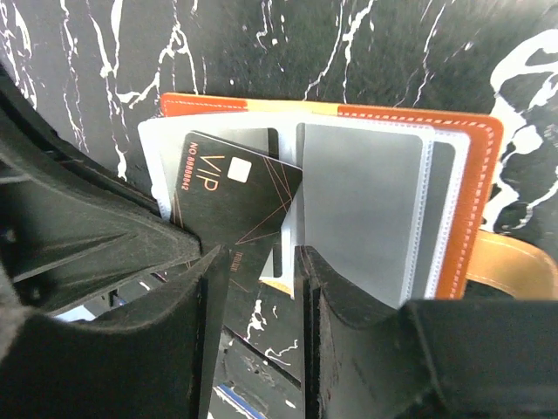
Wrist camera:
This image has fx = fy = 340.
is the dark credit card @ (231,205) nearer to camera compared to pixel (522,117) no
How far into the scene is pixel (107,102), counting from the camera? No need to be exact. Say it as you would aloud. twenty-two centimetres
distance camera pixel (147,249)
No need to be exact. Say it as you would aloud. sixteen centimetres
